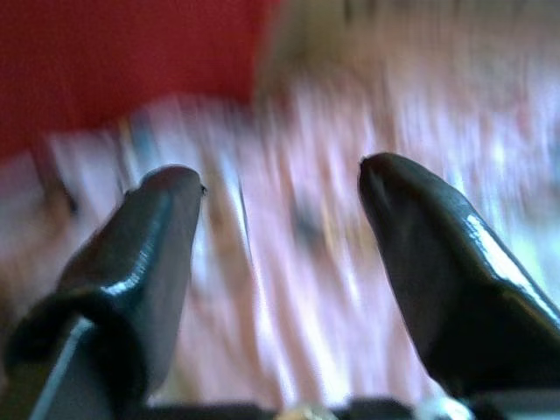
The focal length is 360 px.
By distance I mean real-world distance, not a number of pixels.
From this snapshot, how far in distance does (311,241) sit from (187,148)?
174mm

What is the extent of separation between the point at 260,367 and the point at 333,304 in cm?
8.3

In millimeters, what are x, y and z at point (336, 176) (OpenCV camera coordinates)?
(68, -35, 404)

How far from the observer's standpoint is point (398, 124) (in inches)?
17.52

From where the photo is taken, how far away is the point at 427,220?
0.067 meters

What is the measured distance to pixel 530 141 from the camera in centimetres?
46.7

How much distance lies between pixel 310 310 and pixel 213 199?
0.496ft

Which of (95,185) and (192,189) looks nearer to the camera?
(192,189)

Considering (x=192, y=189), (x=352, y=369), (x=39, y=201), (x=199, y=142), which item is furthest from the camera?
(x=199, y=142)

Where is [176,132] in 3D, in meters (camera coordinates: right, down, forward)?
(-0.116, -0.085, 0.400)

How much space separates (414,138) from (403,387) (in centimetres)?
28.6

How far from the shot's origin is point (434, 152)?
429 mm

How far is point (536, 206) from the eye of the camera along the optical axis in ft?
1.321

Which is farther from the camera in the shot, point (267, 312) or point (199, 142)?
point (199, 142)

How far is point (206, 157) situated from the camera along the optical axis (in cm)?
39.1

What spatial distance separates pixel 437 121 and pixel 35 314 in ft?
1.582

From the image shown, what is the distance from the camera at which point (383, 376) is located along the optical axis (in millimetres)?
287

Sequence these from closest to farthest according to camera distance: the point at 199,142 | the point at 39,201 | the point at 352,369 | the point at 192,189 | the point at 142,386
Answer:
the point at 142,386, the point at 192,189, the point at 352,369, the point at 39,201, the point at 199,142

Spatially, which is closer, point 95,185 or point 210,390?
point 210,390

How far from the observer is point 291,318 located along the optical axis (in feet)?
1.009

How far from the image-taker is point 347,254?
0.341 meters

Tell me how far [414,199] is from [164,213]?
1.99 inches

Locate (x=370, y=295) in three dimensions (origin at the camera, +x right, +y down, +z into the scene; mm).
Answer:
(85, 81, 317)
